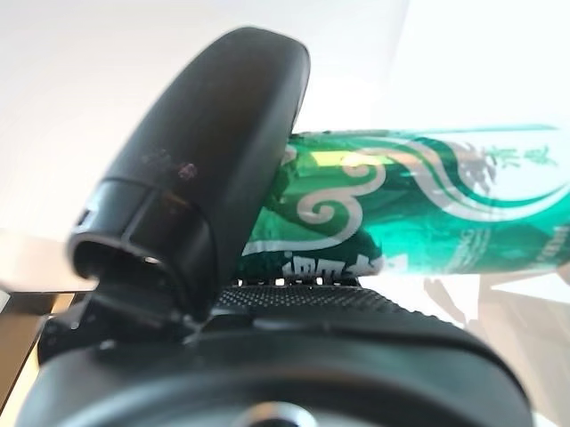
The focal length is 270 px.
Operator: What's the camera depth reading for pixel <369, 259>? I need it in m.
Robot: Roughly 0.098 m.
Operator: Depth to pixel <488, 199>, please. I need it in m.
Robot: Roughly 0.090 m.
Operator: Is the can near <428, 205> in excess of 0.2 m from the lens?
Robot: Nope.
